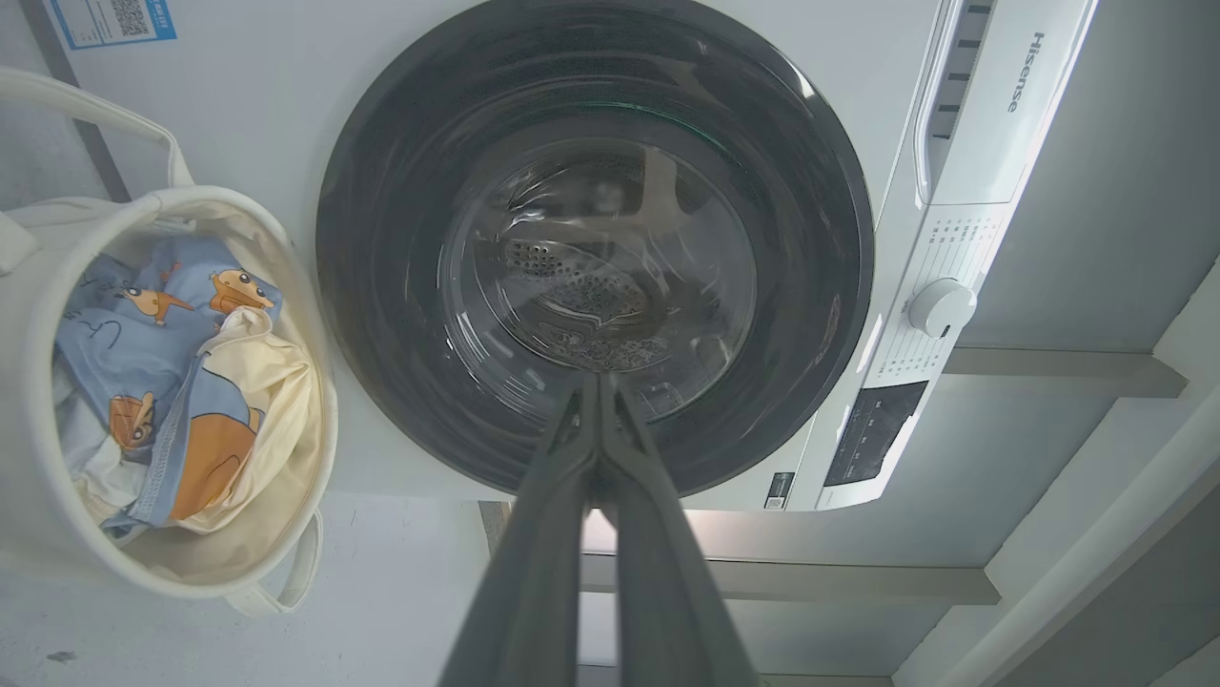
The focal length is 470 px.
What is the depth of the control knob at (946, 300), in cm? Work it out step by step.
Actual span ~ 5.2 cm
Edge pixels: (925, 333), (959, 282)
Span in the image = sqrt((959 - 925)**2 + (333 - 282)**2) = 61 px
Distance = focal length * actual span / span in the image = 470 * 5.2 / 61 = 40.1 cm
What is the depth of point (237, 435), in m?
0.363
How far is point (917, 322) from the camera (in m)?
0.435
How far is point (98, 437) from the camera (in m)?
0.276
